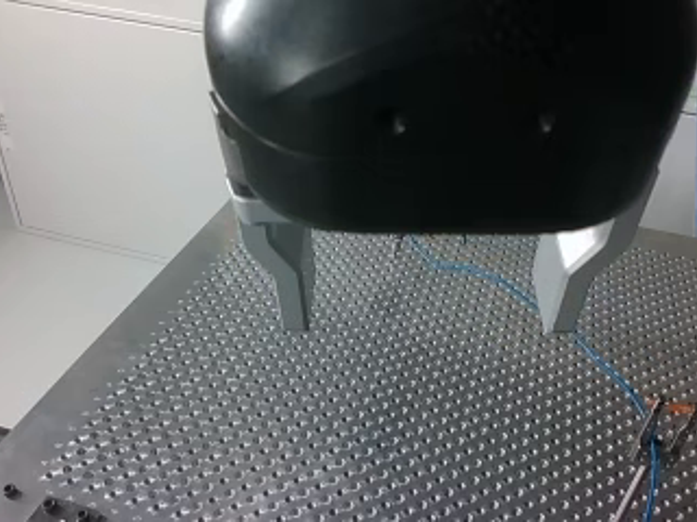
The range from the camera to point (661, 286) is 33.8 inches.
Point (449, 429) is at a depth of 25.1 inches.
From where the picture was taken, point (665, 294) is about 33.2 inches away.
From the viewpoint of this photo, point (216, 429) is 24.5 inches away.
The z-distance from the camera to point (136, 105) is 65.4 inches.
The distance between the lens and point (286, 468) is 23.2 inches.
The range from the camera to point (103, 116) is 67.5 inches.
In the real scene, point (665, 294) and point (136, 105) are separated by 51.5 inches, point to point.
